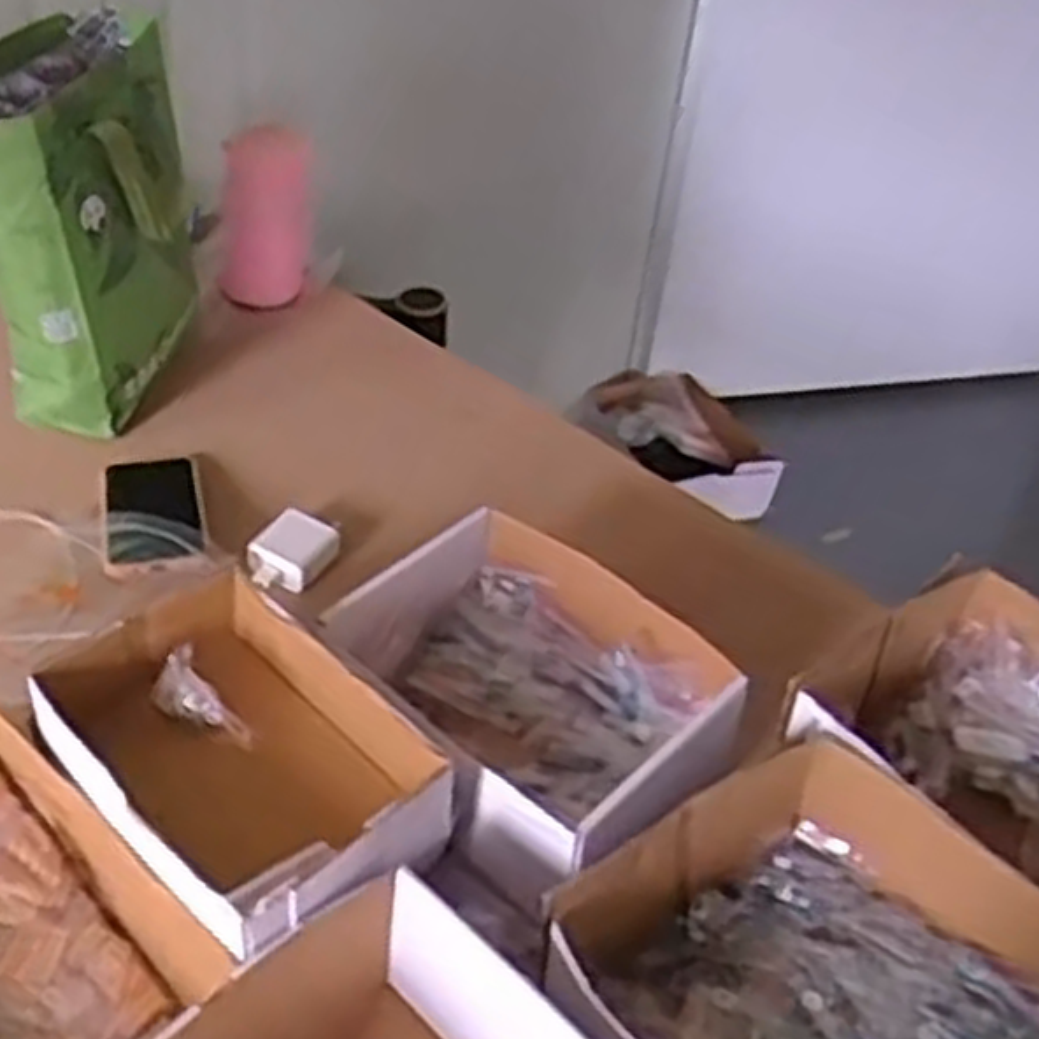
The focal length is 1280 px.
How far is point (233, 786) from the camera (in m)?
0.686
